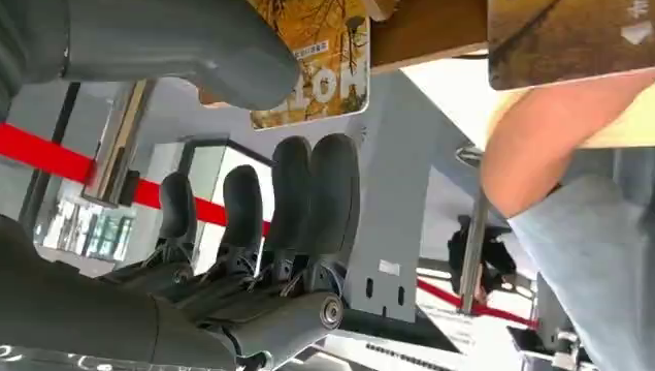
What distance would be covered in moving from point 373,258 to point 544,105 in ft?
2.800

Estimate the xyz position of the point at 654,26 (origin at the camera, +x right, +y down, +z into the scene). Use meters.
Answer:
(0.061, -0.030, 0.091)

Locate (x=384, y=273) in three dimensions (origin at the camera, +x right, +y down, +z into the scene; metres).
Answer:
(0.148, 0.234, 1.194)

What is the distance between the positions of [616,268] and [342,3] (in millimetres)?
497

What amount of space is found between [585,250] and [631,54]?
1.586 feet

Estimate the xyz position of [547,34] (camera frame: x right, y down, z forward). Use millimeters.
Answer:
(47, -32, 102)

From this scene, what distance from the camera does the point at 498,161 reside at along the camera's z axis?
1.553ft

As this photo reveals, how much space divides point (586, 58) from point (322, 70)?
74mm

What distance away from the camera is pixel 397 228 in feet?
4.071

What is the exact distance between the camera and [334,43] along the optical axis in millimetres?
143

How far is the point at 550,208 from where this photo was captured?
515 millimetres

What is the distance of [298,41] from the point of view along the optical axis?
152 mm

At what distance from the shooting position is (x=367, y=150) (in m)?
1.250

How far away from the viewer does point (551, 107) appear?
0.370m

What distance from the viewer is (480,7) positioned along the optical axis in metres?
0.122

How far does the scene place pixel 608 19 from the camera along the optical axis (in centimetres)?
9.6
